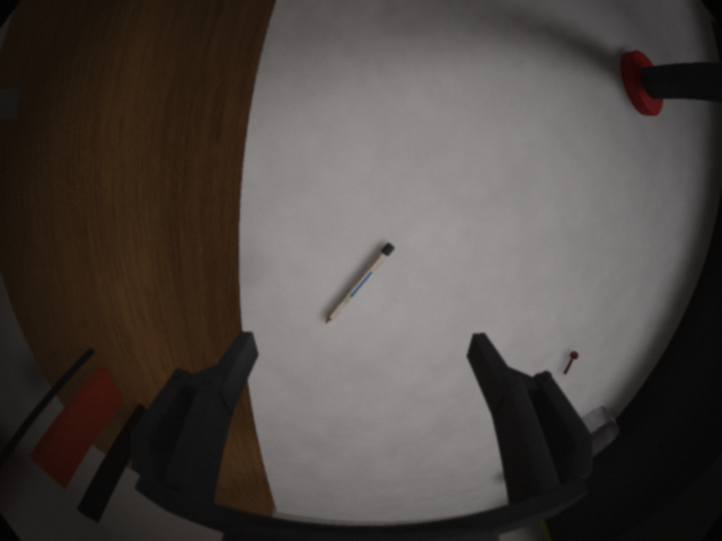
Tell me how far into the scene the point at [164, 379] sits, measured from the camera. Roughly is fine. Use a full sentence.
The distance between the lens and the point at [164, 379] is 136 centimeters.
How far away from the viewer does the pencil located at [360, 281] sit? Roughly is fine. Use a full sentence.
The pencil located at [360, 281] is at a depth of 25 centimeters.
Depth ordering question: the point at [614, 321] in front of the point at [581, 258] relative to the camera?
nope
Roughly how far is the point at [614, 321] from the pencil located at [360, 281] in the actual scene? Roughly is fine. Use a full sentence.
The straight-line distance between the point at [614, 321] and the pencil located at [360, 281] is 41 centimeters.
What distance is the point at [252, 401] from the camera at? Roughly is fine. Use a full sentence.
Seen from the camera, the point at [252, 401] lies at a depth of 33 centimeters.
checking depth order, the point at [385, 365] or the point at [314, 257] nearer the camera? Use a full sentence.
Comparing the point at [385, 365] with the point at [314, 257], the nearer to the camera is the point at [314, 257].
